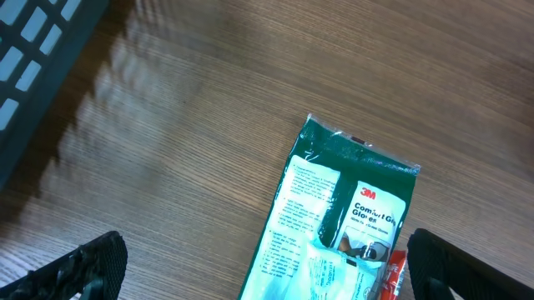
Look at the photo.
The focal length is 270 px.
Exercise: find the lateral displacement from the fingertips to the basket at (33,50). (Unit: millimeters) Roughly is fine. left: 202
How far is the basket from me, looking through this camera? (Unit: millimeters) Roughly is fine. Digits only. 231
How far is it, along the gripper's heading, from the fingertips to the glove package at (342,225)? (Unit: millimeters) Roughly is fine. Digits only. 136
How far does the glove package sit to either side of the jaws? (Unit: millimeters) Roughly is fine. right: 74
Vertically, in the tool's frame, how far is it from the tool tip's line to the basket? (Unit: millimeters) Roughly is fine. up: 48
